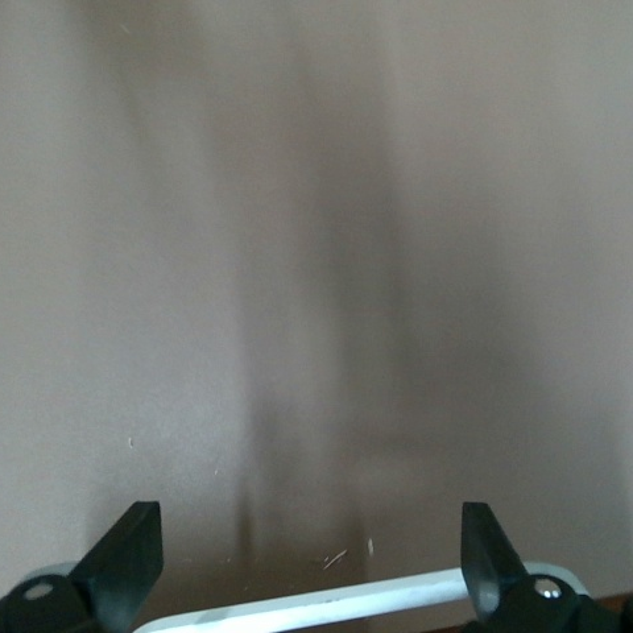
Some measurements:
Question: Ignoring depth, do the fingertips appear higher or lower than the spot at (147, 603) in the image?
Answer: higher

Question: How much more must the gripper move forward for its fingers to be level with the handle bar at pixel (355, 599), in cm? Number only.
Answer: 3.5

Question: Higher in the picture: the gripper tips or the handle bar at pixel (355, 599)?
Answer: the gripper tips

